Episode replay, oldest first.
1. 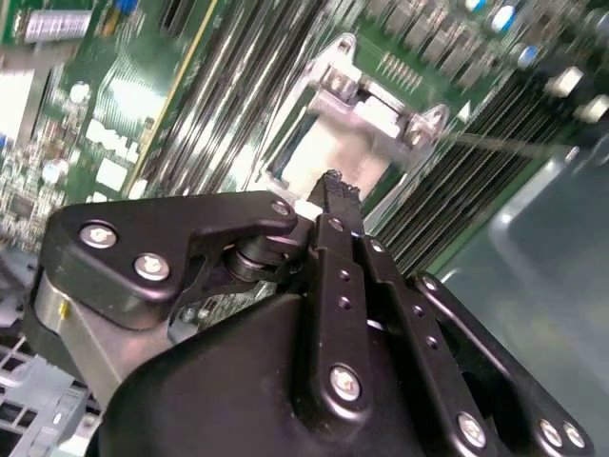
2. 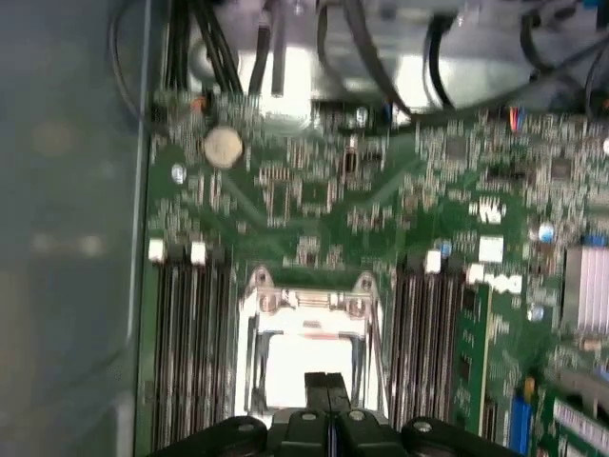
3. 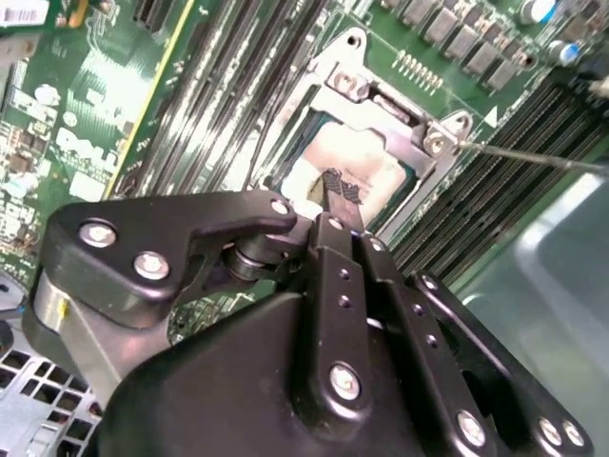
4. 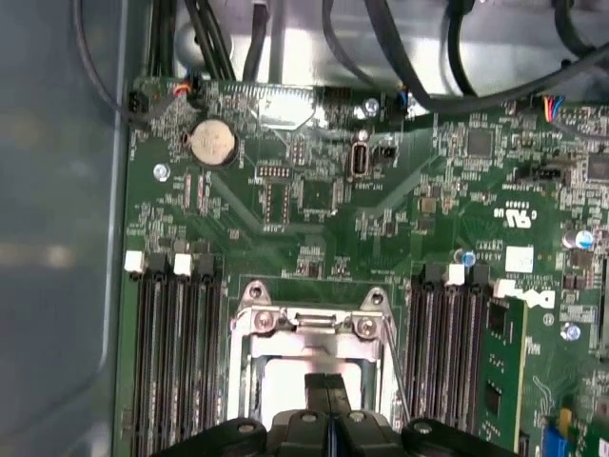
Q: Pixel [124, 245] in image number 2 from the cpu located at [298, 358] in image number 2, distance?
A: Around 10.3 cm
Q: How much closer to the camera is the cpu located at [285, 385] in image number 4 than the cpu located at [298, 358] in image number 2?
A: 2.7 cm
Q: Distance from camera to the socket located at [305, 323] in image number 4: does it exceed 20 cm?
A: No
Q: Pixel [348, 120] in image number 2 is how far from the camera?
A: Around 20.0 cm
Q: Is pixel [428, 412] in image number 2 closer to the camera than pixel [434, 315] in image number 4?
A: No
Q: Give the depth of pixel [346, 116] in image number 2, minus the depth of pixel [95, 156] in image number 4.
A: 4.8 cm
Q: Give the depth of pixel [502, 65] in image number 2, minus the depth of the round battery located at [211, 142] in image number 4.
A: 4.6 cm
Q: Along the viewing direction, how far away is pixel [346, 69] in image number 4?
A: Around 18.7 cm
